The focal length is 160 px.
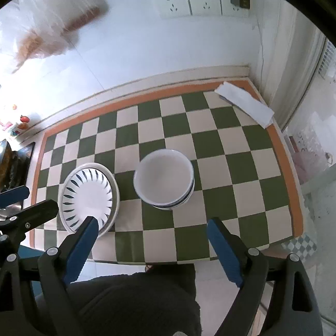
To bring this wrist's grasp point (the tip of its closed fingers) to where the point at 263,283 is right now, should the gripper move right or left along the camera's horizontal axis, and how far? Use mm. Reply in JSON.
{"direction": "right", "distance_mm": 58}

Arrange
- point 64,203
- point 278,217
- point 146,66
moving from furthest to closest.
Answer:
point 146,66 > point 64,203 > point 278,217

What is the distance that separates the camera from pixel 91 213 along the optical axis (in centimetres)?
37.3

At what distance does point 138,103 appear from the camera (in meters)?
0.517

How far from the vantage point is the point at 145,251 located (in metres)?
0.339

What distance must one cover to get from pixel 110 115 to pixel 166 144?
0.802 feet

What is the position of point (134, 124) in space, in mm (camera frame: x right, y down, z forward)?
(-103, -137, 483)

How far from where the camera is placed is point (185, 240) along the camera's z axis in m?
0.336

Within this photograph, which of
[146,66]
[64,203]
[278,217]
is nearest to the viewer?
[278,217]

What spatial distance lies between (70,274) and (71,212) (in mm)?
396

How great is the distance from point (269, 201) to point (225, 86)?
375 millimetres

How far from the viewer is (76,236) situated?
3.19 inches

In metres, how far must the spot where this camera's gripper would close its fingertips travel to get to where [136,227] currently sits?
0.267

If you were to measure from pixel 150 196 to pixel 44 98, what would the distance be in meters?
0.598

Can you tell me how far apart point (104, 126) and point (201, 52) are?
0.418 metres

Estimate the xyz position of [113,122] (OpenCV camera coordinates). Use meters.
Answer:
(-0.182, -0.157, 0.505)

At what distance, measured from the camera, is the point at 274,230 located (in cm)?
30.2

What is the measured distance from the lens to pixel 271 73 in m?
0.374

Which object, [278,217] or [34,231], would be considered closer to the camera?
[278,217]

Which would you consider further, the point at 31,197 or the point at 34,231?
the point at 31,197

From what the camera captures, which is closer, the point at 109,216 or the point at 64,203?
the point at 109,216

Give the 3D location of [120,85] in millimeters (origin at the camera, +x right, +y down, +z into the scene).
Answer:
(-169, -308, 512)

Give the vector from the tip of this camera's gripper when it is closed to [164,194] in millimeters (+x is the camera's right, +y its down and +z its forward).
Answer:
(4, 7, 164)

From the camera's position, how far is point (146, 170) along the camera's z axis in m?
0.314

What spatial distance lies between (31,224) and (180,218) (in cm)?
31.2

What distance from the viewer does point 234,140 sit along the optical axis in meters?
0.406

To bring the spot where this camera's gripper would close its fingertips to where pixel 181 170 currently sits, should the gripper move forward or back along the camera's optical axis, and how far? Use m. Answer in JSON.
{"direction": "forward", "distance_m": 0.172}
